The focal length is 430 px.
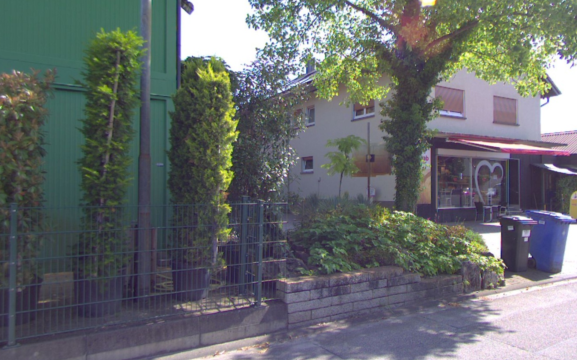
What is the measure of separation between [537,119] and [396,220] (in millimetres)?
18559

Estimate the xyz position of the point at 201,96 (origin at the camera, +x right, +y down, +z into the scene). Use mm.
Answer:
(-849, -787, 4242)

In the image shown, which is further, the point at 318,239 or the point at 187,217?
the point at 318,239

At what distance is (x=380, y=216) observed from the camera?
7252 mm

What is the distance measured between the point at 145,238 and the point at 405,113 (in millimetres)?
7862

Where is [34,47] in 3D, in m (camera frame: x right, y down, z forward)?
(-3.58, -1.80, 6.17)

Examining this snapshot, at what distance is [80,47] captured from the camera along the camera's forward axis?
4505 millimetres

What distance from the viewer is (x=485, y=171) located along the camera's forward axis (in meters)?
21.8

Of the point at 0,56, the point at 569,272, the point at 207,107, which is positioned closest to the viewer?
the point at 207,107

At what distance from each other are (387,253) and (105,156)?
3824mm

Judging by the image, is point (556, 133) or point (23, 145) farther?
point (556, 133)

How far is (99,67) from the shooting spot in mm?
3857

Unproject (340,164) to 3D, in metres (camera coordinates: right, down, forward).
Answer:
(1.19, -0.34, 10.00)

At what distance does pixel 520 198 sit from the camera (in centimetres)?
2164

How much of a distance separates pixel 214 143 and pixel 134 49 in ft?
3.72

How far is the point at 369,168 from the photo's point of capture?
1138 centimetres

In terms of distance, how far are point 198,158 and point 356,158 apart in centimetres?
771

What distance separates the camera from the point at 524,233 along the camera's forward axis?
7978mm

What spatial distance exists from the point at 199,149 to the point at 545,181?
23.4 metres

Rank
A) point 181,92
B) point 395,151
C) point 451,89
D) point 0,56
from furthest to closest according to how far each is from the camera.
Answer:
point 451,89
point 395,151
point 0,56
point 181,92

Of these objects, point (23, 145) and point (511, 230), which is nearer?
point (23, 145)

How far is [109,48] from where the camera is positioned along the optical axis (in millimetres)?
3950

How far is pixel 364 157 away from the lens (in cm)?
1140
